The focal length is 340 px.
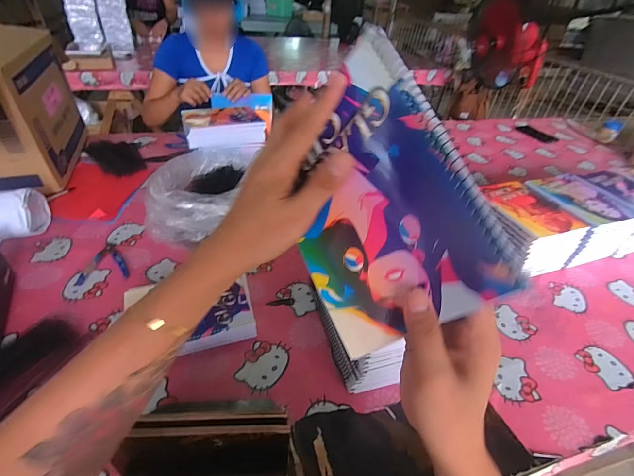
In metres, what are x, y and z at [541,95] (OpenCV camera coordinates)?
(1.284, -0.815, 1.956)

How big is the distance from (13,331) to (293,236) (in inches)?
23.65

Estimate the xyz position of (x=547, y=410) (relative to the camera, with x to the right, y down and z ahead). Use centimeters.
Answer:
(35.6, 26.5, 52.7)

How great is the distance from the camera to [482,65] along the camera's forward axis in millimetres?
2213

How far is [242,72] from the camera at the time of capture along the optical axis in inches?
54.27

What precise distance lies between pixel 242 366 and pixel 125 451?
182 mm

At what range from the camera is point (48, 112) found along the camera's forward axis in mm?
901

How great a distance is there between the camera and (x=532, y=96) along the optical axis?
201.0cm

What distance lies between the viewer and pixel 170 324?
10.26 inches

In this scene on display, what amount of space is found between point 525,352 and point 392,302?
0.50 metres

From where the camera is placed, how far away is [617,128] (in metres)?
1.47

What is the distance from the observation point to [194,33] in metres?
1.22

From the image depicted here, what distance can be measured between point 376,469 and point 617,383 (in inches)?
17.62

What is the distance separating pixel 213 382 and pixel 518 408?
0.47m

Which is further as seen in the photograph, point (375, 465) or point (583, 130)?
point (583, 130)

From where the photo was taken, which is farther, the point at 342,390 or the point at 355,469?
the point at 342,390

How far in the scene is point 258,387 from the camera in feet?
1.71

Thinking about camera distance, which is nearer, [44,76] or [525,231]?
[525,231]

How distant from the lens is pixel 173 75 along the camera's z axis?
1.30 metres

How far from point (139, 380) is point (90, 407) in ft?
0.10

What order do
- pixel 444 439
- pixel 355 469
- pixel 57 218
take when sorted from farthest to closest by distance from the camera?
pixel 57 218, pixel 355 469, pixel 444 439

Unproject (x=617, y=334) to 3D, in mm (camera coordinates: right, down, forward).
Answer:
(573, 185, 653)

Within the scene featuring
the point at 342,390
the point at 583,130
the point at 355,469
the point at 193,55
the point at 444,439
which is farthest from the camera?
the point at 583,130
